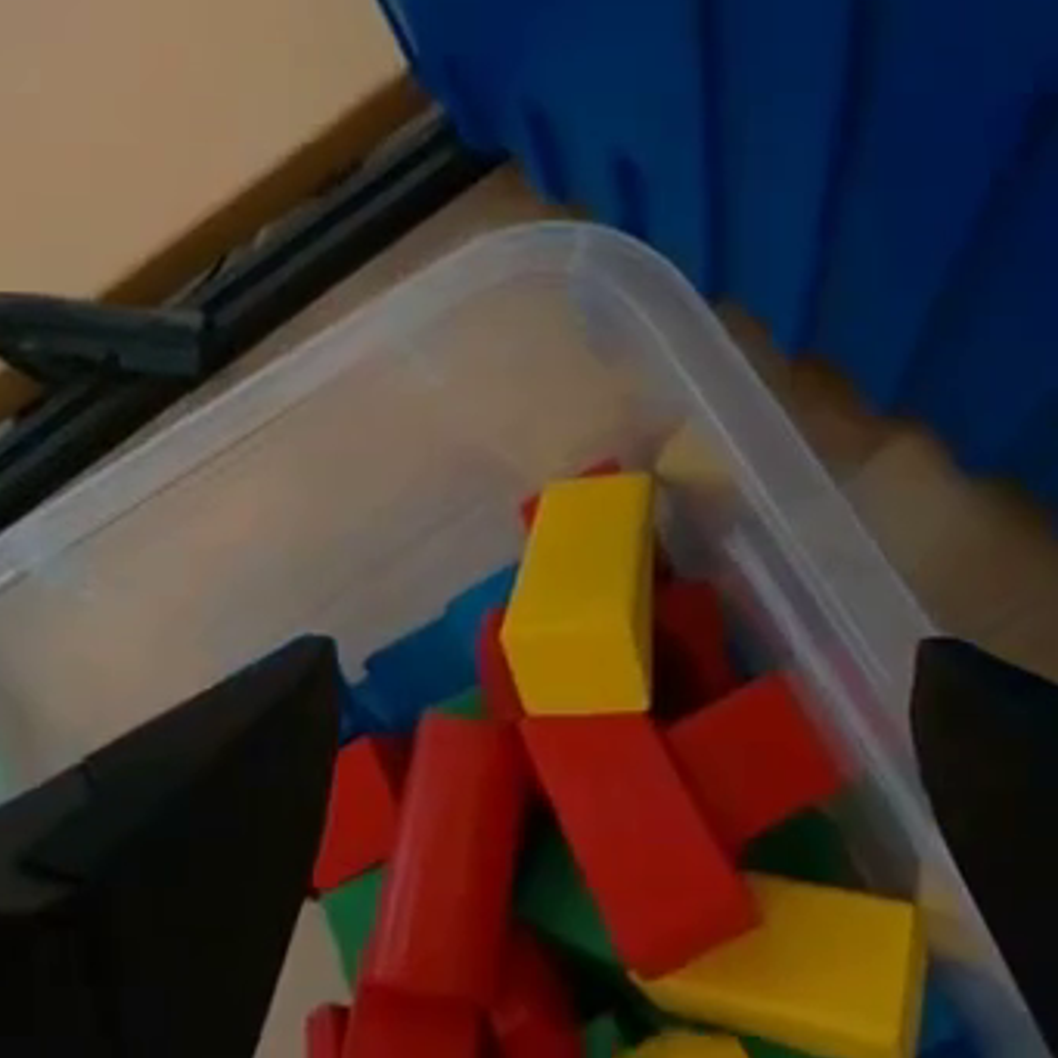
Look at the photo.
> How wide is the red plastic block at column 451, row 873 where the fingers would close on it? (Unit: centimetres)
2.8 centimetres
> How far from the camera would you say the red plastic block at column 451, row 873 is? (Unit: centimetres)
22.5 centimetres
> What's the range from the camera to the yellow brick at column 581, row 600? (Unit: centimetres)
22.3 centimetres
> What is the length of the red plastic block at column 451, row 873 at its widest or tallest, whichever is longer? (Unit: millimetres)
60 millimetres
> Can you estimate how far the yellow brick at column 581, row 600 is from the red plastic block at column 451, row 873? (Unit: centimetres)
6.8 centimetres
